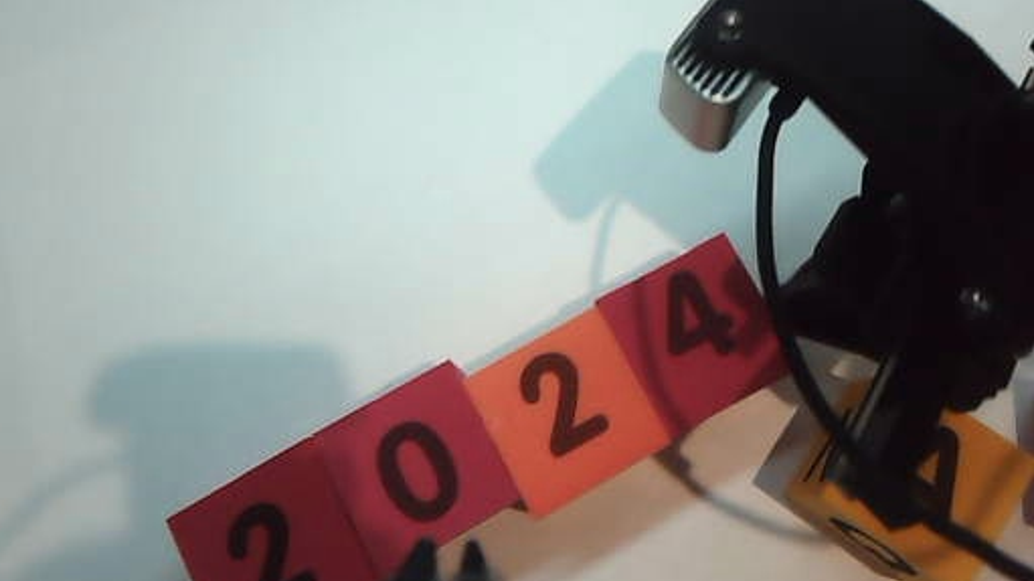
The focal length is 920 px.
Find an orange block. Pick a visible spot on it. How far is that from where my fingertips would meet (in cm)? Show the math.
Where the fingertips would meet: at (445, 577), depth: about 9.5 cm
Orange block: at (569, 418), depth: about 29.6 cm
Forward = object depth - fingertip depth = 29.6 - 9.5 = 20.1 cm
Right of the fingertips: about 2.0 cm
Down from the fingertips: about 3.0 cm
Distance = sqrt(forward^2 + right^2 + down^2) = sqrt(20.1^2 + 2.0^2 + 3.0^2) = 20.4 cm
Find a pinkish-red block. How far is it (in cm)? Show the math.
Position in the image: (691, 322)
Opposite edges: (660, 267), (735, 401)
Apparent size = sqrt((735 - 660)^2 + (401 - 267)^2) = 154 px
Actual size: about 5.0 cm
Distance from the camera = focal length * actual size / apparent size = 920 * 5.0 / 154 = 29.9 cm
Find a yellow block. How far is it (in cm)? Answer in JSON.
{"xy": [984, 484], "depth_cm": 28.8}
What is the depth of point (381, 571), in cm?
28.6
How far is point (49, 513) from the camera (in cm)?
34.2
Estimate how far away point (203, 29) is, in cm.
39.5
